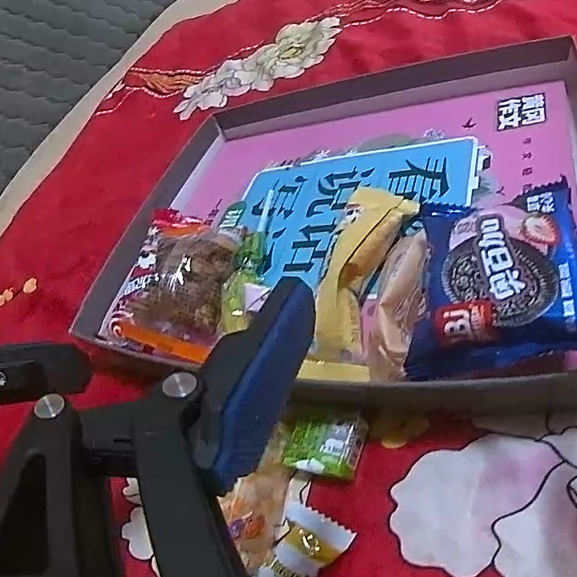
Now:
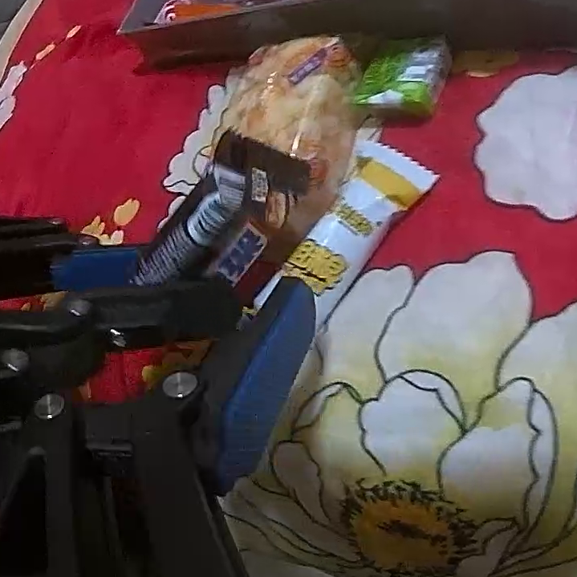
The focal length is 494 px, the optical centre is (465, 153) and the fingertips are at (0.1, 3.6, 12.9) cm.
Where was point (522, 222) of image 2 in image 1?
out of view
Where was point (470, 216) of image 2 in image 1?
[388, 573]
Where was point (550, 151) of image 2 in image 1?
[455, 521]
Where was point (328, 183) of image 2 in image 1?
[266, 531]
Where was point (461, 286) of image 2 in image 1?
out of view
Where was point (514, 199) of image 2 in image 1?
[425, 561]
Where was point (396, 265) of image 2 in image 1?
out of view
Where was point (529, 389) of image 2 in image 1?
out of view
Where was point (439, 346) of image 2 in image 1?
out of view
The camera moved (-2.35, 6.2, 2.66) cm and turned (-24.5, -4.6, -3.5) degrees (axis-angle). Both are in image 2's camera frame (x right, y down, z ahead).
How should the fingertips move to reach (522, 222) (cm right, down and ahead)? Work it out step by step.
Match in image 1: out of view, so can't triangulate
Depth ≈ 14.5 cm
Right of the camera = (x - centre x) * depth / focal length = (522 - 465) * 14.5 / 494 = 1.7 cm
Down from the camera = (y - centre y) * depth / focal length = (222 - 153) * 14.5 / 494 = 2.0 cm
From the fingertips = (right, down, depth) - fingertips = (1.7, 2.0, 14.5) - (0.1, 3.6, 12.9) = (1.6, -1.6, 1.6) cm
If I closed now, would that point be between the fingertips? no
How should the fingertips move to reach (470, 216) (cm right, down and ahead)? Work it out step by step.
Match in image 1: (388, 573)
Lens distortion: too large to triangulate
Depth ≈ 15.1 cm
Right of the camera = (x - centre x) * depth / focal length = (470 - 465) * 15.1 / 494 = 0.2 cm
Down from the camera = (y - centre y) * depth / focal length = (216 - 153) * 15.1 / 494 = 1.9 cm
From the fingertips = (right, down, depth) - fingertips = (0.2, 1.9, 15.1) - (0.1, 3.6, 12.9) = (0.1, -1.7, 2.2) cm
If I closed now, would that point be between the fingertips? no
